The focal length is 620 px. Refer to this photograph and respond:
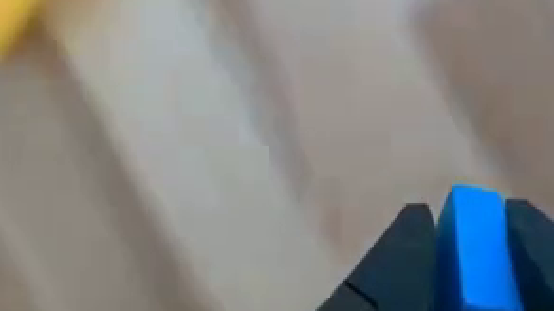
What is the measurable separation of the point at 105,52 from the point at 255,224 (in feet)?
0.213

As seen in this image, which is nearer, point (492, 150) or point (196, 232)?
point (492, 150)

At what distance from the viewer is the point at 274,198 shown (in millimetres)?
178

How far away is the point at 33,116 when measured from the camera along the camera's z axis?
0.192 m

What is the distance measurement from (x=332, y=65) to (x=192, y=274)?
7.2cm

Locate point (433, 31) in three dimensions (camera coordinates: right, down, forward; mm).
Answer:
(43, -34, 164)

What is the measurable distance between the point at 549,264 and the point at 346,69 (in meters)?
0.104

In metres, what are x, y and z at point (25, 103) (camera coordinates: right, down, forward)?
(-0.070, -0.015, 0.193)

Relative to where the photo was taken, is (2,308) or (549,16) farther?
(2,308)

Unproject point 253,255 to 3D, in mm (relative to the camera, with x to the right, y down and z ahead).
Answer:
(-6, 28, 181)

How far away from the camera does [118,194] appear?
188 millimetres

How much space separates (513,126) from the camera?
160mm

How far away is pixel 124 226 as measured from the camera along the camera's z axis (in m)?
0.189

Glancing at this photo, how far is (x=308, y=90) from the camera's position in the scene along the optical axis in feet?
0.568

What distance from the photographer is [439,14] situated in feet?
0.534

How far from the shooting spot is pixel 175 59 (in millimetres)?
181

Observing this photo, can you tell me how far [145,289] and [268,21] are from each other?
0.084 metres

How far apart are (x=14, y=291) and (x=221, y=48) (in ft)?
0.306

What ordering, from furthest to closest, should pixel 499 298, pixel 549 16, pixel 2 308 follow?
pixel 2 308
pixel 549 16
pixel 499 298

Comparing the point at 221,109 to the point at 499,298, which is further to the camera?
the point at 221,109

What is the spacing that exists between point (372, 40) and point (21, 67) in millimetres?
101

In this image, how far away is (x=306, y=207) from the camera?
0.176 m

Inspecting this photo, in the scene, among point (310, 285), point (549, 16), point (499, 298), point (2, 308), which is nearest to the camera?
point (499, 298)
